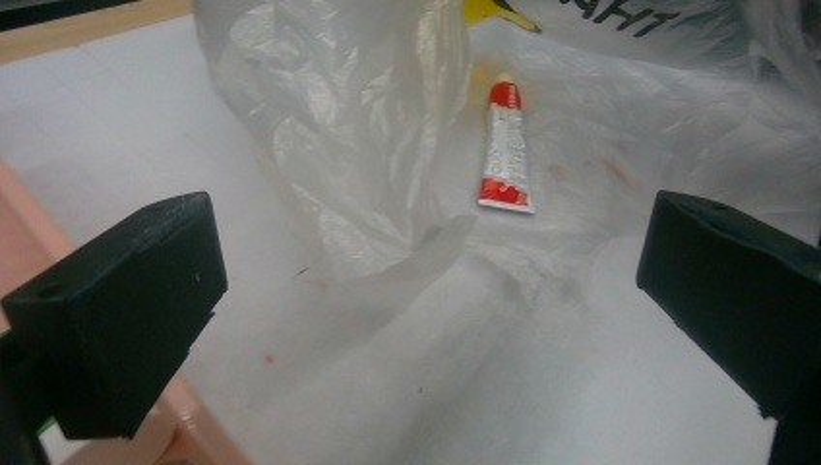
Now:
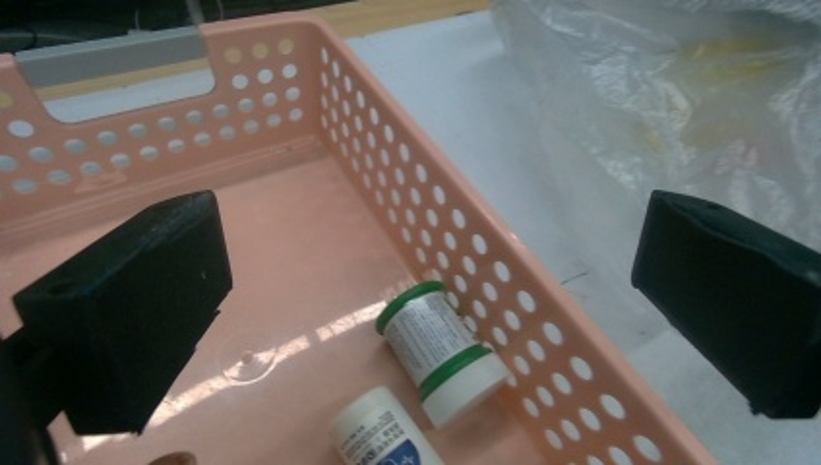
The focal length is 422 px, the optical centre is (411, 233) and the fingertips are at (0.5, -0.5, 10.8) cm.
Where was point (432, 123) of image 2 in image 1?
[154, 126]
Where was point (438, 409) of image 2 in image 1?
out of view
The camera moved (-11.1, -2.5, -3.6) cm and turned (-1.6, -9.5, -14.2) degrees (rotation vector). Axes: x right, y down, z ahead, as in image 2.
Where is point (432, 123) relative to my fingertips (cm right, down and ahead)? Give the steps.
In image 1: (154, 126)
Lens distortion: small
Without the rotation = (154, 126) rotated by (1.6, 9.5, 14.2) degrees = (272, 74)
Parallax in x = 272 − 432 = -160 px
Pixels from centre = 272 − 411 = -139 px
Depth = (focal length × move right − pixels from centre × move ahead) ÷ parallax = (422 × (-11.1) − (-139) × (-3.6)) ÷ (-160) = (-4684.2 − 500.4) ÷ (-160) = -5184.6 ÷ (-160) = 32.4 cm
Right of the camera = (x − centre x) × depth ÷ focal length = (432 − 411) × 32.4 ÷ 422 = 1.6 cm
Down from the camera = (y − centre y) × depth ÷ focal length = (123 − 233) × 32.4 ÷ 422 = -8.4 cm
From the fingertips = (right, down, depth) − fingertips = (1.6, -8.4, 32.4) − (0.5, -0.5, 10.8) = (1.1, -7.9, 21.6) cm
Between the fingers? no
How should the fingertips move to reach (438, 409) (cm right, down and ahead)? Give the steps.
In image 1: out of view, so can't triangulate
Depth by eye ≈ 16.9 cm
Right of the camera = (x − centre x) × depth ÷ focal length = (438 − 411) × 16.9 ÷ 422 = 1.1 cm
Down from the camera = (y − centre y) × depth ÷ focal length = (409 − 233) × 16.9 ÷ 422 = 7.0 cm
From the fingertips = (right, down, depth) − fingertips = (1.1, 7.0, 16.9) − (0.5, -0.5, 10.8) = (0.6, 7.5, 6.1) cm
Between the fingers? no
